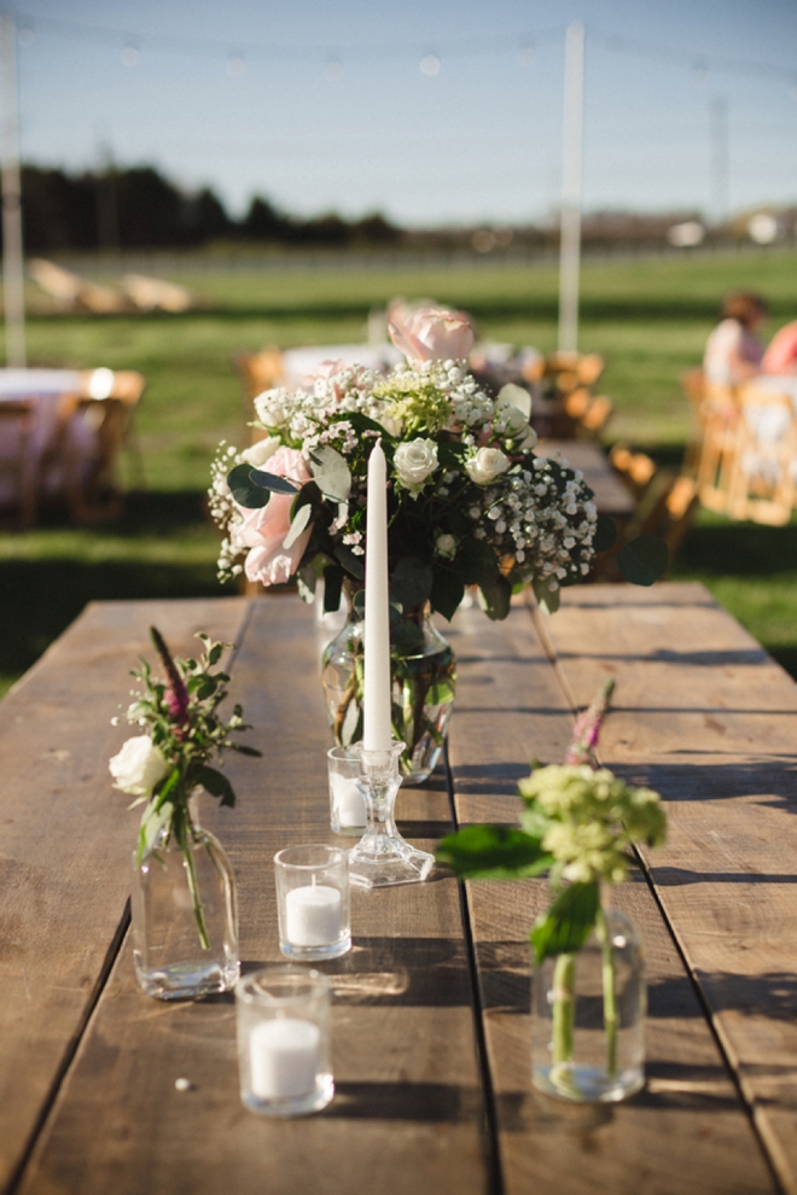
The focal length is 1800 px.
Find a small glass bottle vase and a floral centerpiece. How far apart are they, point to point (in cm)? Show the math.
Small glass bottle vase: pixel (185, 915), depth ≈ 120.4 cm
Floral centerpiece: pixel (431, 505), depth ≈ 148.2 cm
Offset in the image plane ≈ 33.6 cm
Depth offset = 148.2 - 120.4 = 27.8 cm
Total distance = √(offset in the image plane² + depth offset²) = √(33.6² + 27.8²) = 43.6 cm
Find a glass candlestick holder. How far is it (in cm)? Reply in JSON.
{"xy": [380, 826], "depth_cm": 138.3}
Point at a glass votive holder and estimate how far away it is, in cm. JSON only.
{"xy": [284, 1041], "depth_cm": 108.0}
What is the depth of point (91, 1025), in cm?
117.7
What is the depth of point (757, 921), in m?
1.302
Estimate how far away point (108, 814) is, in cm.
152.2
